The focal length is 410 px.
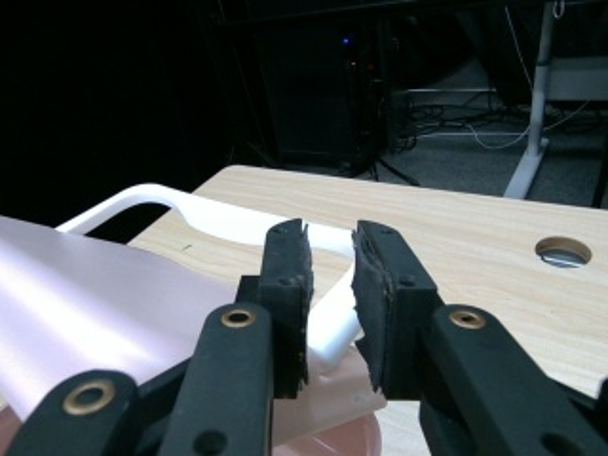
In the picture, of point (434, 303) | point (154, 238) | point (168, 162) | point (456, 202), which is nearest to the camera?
point (434, 303)

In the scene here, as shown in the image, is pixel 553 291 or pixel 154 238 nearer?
pixel 553 291

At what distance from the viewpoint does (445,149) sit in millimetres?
1853

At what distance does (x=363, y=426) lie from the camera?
0.677 feet

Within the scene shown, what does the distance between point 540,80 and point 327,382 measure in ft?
5.380

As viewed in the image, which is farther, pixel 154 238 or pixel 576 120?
pixel 576 120

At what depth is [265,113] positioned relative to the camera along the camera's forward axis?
180.3 cm

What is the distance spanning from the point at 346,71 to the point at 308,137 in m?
0.338

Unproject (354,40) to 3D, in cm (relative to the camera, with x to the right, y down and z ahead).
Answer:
(20.4, -76.2, 168.0)

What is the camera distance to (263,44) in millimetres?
1621

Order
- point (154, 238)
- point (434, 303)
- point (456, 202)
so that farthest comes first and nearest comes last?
point (154, 238) → point (456, 202) → point (434, 303)

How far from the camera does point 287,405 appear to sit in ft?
0.292

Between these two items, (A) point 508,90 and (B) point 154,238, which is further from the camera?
(A) point 508,90

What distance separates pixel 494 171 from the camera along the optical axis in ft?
5.345

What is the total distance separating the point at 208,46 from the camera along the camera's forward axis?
132.0 centimetres

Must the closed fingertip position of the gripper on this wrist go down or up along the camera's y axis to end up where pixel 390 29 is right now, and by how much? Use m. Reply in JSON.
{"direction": "up", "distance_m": 0.697}

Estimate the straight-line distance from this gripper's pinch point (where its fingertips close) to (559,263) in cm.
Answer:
39.5

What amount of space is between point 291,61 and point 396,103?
48.6 centimetres

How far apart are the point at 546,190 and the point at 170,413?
5.462ft

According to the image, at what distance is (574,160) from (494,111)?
543mm

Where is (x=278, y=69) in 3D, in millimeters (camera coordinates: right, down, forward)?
(-105, -645, 1671)

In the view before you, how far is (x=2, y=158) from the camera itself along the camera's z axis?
918 mm

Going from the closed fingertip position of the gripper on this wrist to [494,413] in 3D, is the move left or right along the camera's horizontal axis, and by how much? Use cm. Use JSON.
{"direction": "right", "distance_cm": 1.7}

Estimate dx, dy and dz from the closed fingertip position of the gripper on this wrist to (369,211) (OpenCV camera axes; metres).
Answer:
(0.081, -0.030, 0.441)

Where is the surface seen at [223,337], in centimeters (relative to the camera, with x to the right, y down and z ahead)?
(-1.3, 1.7, 6.4)

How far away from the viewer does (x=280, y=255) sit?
0.086 m

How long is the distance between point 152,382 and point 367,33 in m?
1.826
